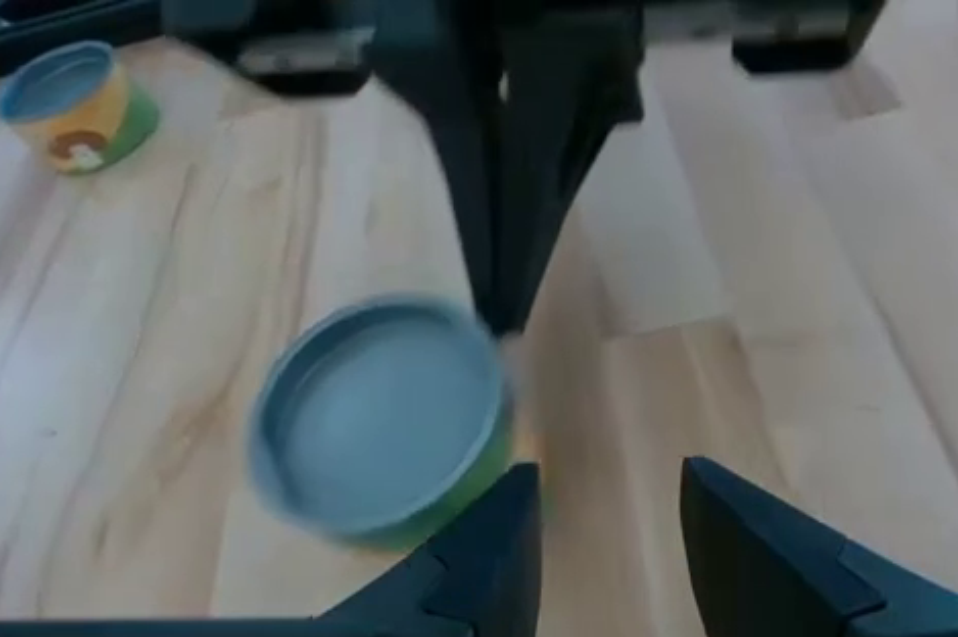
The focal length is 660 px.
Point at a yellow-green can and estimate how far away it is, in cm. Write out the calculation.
Position in the image: (76, 109)
Opposite edges: (37, 59), (117, 160)
Apparent span = sqrt((117 - 37)^2 + (160 - 59)^2) = 129 px
True span: about 6.8 cm
Depth = focal length * true span / apparent span = 660 * 6.8 / 129 = 34.8 cm
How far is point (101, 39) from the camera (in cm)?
40.3
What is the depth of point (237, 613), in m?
0.198
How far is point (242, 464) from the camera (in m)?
0.225
